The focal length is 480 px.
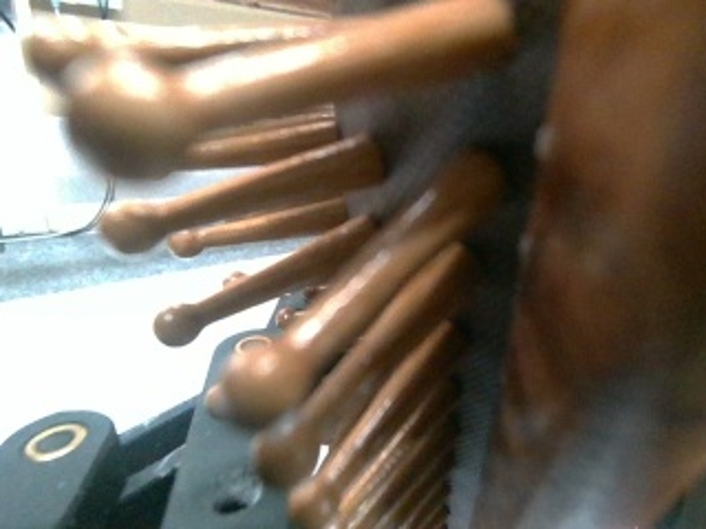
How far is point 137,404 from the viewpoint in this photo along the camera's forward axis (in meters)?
0.26

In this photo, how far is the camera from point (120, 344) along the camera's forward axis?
292 millimetres

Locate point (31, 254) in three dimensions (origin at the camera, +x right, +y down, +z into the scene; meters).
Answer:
(-0.819, -0.025, 1.287)

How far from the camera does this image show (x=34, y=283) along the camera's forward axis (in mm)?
1203

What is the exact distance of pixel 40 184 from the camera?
60.51 inches

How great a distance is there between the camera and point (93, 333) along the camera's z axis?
0.30 m

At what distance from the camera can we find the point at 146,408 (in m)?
0.25

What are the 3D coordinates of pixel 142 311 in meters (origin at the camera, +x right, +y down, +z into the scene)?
(-0.136, 0.031, 0.321)

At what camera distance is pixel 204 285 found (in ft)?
1.18

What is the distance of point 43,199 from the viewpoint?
4.853 feet

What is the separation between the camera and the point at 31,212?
4.655 feet
